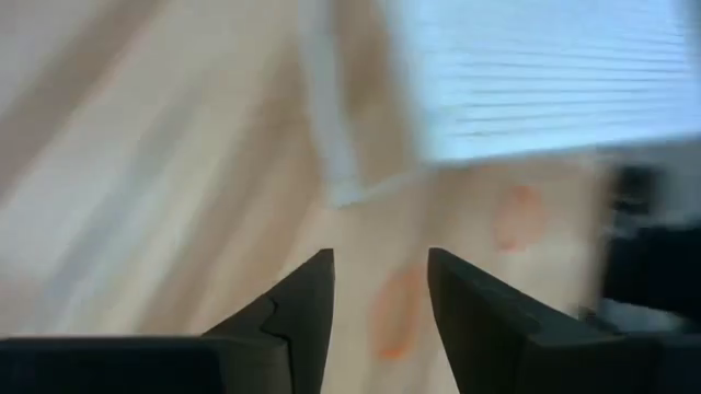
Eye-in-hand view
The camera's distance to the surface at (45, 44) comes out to 23 cm.
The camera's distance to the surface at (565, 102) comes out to 22 cm.
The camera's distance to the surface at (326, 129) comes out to 30 cm.
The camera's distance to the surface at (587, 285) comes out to 38 cm.
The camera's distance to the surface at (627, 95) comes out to 25 cm.
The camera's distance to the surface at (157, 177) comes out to 25 cm.
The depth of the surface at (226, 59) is 28 cm.
